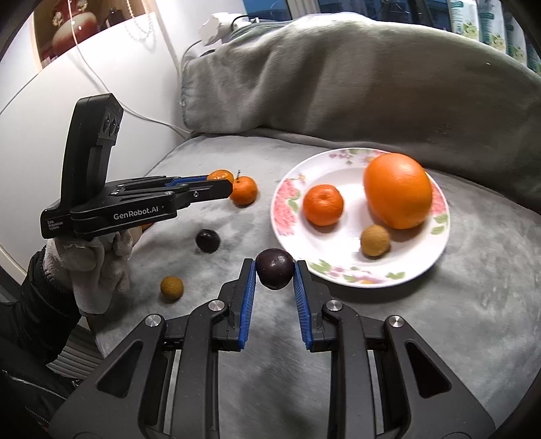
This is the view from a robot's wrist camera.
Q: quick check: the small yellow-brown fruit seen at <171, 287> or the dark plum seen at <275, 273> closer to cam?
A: dark plum
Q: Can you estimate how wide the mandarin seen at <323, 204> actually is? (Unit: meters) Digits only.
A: 0.038
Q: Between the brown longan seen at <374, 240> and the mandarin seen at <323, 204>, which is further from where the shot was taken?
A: mandarin
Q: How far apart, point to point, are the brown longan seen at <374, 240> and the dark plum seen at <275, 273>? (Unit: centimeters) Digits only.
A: 9.3
